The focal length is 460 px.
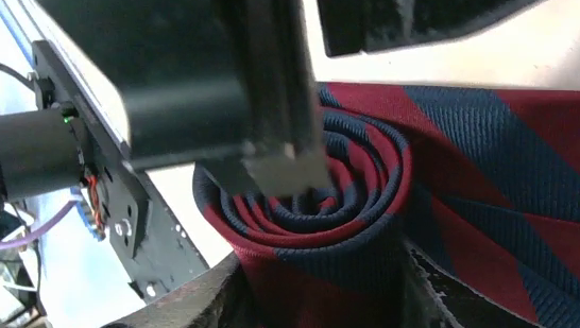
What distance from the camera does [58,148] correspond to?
35.6 cm

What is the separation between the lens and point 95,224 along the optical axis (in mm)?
422

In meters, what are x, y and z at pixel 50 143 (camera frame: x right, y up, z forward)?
(-0.173, 0.014, 0.353)

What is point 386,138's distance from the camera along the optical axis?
11.7cm

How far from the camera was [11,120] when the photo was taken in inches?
13.76

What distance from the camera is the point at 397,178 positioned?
0.106 m

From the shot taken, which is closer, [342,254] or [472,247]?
[342,254]

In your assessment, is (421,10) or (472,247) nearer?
(421,10)

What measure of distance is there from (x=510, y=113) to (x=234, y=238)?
0.237ft

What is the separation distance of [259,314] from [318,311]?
19 mm

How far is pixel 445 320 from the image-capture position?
0.244 ft

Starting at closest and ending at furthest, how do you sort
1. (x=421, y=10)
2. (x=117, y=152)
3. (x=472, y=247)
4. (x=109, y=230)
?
(x=421, y=10), (x=472, y=247), (x=117, y=152), (x=109, y=230)

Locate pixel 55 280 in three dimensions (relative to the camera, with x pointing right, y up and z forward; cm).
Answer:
(-33.5, -16.9, 69.5)

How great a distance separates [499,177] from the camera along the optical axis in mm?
115

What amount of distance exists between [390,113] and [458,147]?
2.3 centimetres

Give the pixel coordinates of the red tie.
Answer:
(579, 180)

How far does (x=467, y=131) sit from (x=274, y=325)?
7.0 cm

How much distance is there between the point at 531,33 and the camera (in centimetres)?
10.4
